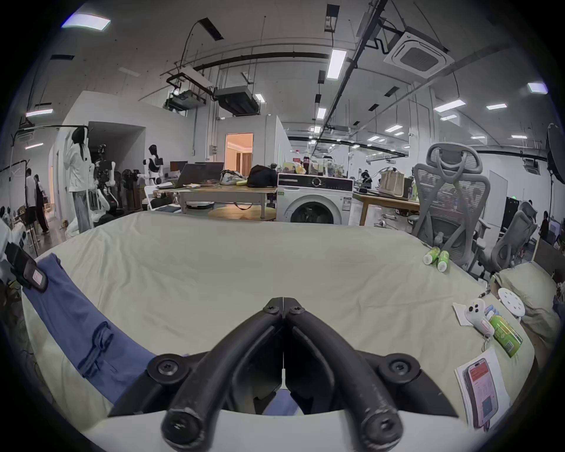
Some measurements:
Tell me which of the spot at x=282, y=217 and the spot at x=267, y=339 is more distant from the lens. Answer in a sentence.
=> For the spot at x=282, y=217 versus the spot at x=267, y=339, the deeper object is the spot at x=282, y=217.
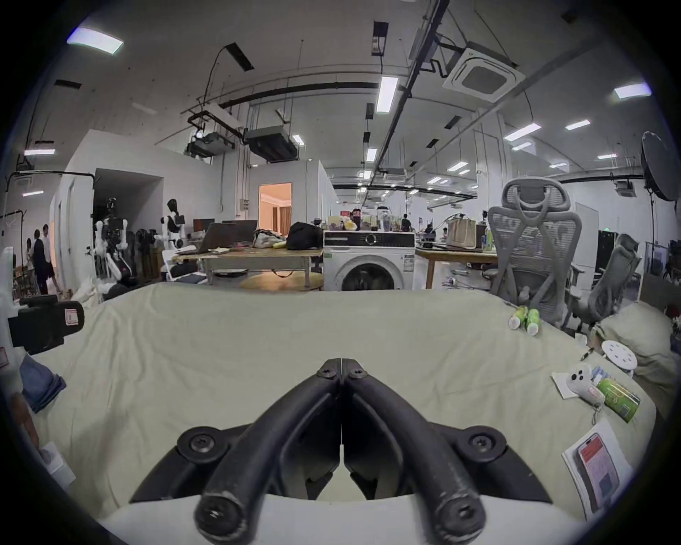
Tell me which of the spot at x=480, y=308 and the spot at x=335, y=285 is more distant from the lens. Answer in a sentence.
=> For the spot at x=480, y=308 versus the spot at x=335, y=285, the deeper object is the spot at x=335, y=285.
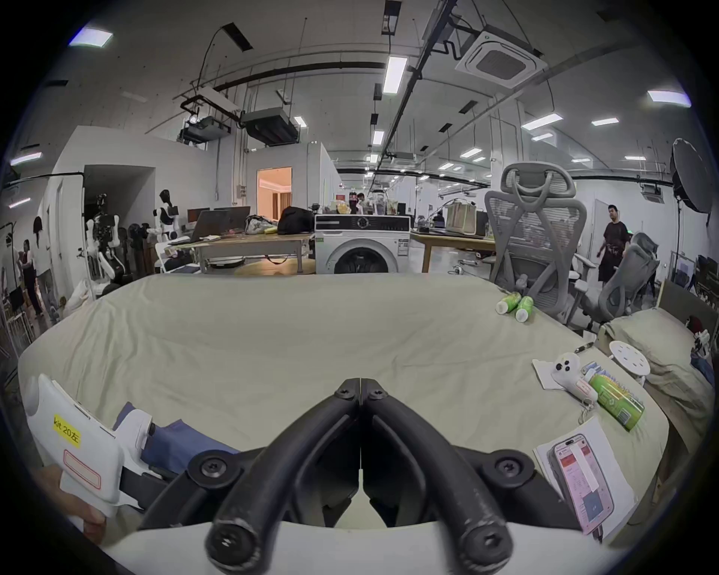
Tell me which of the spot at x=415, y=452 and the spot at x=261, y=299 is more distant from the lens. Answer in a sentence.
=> For the spot at x=415, y=452 versus the spot at x=261, y=299, the deeper object is the spot at x=261, y=299.
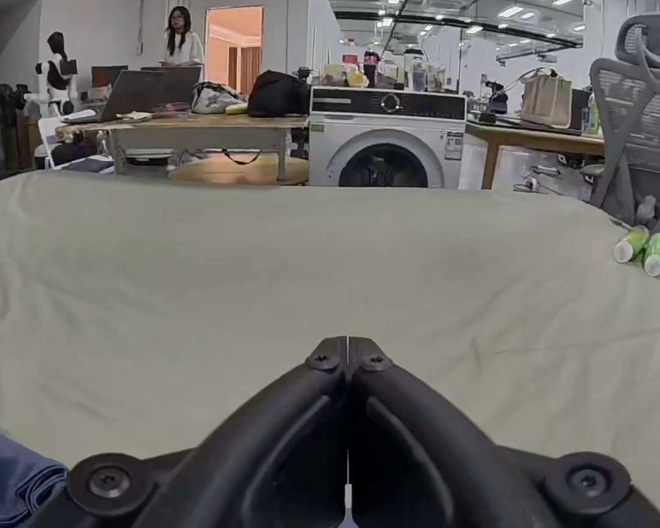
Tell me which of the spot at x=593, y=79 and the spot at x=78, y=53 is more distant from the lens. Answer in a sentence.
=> For the spot at x=593, y=79 versus the spot at x=78, y=53, the deeper object is the spot at x=78, y=53.
